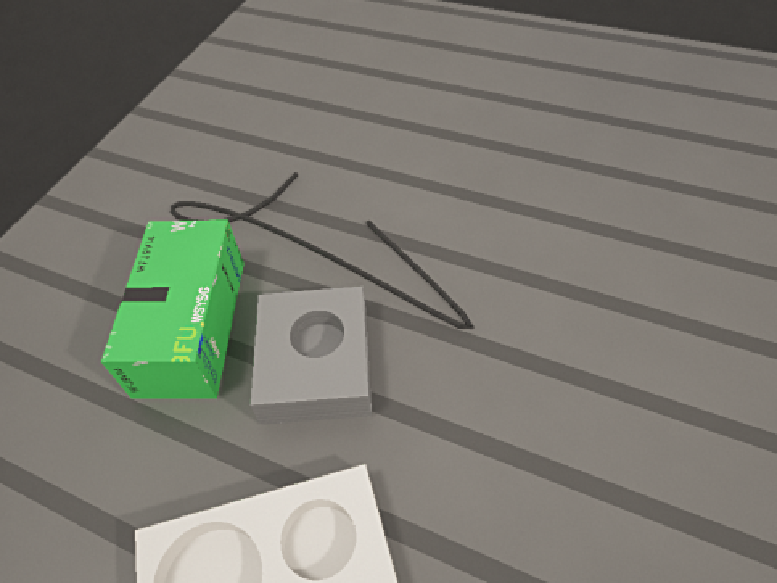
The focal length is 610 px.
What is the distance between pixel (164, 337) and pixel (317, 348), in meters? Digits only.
0.072

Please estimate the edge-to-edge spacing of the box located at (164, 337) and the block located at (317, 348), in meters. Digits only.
0.018

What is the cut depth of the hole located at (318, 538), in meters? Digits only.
0.010

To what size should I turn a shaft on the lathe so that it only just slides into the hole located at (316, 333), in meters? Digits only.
0.027

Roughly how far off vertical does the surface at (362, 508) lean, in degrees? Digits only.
90

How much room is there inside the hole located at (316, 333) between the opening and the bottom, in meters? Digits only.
0.012

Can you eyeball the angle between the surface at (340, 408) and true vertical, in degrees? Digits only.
0

